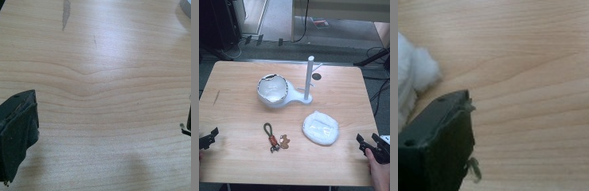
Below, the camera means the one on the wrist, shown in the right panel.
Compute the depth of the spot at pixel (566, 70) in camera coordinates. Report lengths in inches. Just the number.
7

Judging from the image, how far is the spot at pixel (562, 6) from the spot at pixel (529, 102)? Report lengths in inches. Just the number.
4

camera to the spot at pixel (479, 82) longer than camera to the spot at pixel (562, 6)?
No.

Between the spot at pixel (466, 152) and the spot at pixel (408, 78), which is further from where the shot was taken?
spot at pixel (408, 78)

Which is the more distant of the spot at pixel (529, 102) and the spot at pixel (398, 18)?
spot at pixel (398, 18)

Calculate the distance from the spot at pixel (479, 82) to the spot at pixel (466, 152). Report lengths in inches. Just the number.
4

